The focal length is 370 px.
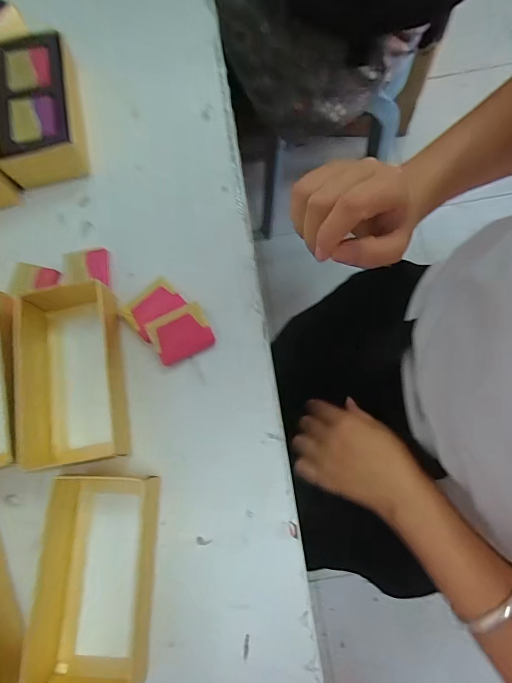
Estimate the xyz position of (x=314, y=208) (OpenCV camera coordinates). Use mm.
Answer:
(35, -78, 226)

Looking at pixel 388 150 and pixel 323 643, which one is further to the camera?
pixel 388 150

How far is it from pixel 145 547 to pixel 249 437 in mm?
95

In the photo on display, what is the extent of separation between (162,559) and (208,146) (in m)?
0.307

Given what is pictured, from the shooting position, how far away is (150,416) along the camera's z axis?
252 mm

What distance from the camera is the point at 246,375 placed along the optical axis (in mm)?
256

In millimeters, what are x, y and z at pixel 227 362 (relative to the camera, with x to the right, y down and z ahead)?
(-20, 15, 258)

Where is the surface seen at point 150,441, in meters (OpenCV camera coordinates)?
(-0.070, 0.067, 0.245)

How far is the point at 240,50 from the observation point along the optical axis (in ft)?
1.846

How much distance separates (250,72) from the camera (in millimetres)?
587

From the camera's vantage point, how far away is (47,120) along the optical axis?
0.954 feet

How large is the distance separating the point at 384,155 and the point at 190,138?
3.475 ft

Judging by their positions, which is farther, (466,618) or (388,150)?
(388,150)

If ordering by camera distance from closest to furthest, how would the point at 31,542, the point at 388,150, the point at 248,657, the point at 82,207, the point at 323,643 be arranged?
the point at 248,657
the point at 31,542
the point at 82,207
the point at 323,643
the point at 388,150

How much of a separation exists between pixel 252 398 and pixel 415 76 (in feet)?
3.565

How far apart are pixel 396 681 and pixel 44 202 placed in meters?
1.103

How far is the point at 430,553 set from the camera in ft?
0.899

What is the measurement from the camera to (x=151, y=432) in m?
0.248

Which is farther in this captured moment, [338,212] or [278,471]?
[278,471]

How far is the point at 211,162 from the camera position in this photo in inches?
12.19

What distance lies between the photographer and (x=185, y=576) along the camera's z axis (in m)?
0.223

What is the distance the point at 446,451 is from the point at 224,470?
7.11 inches

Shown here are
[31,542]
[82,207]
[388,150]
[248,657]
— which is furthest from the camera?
[388,150]
